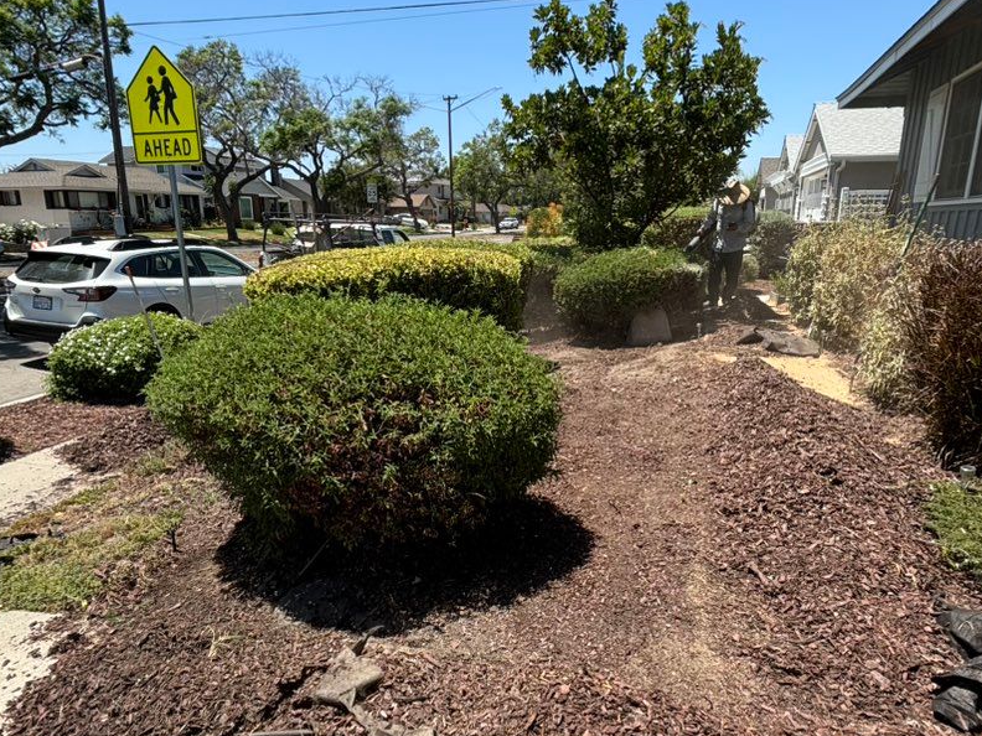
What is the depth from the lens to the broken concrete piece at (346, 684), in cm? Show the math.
Edge pixels: (368, 656), (324, 705)
Physical span across the view ≈ 25.0 cm
Span in the image = √((368 - 324)² + (705 - 656)²) = 66 px
Focal length ≈ 720 px
Depth = focal length · physical span / span in the image = 720 · 25.0 / 66 = 272.7 cm
